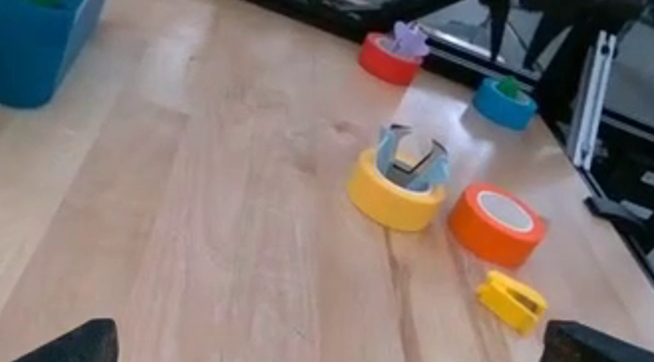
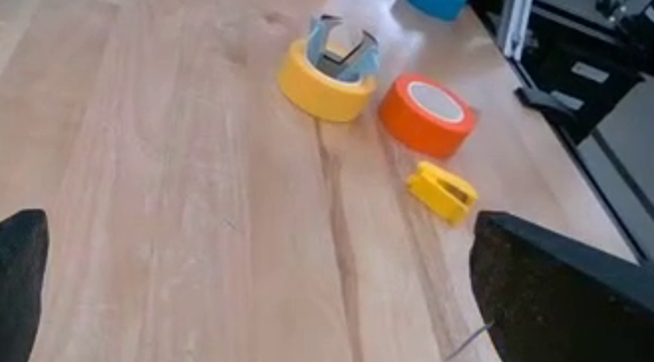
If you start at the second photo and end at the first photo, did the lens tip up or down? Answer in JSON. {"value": "up"}
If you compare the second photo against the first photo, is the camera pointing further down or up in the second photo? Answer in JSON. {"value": "down"}
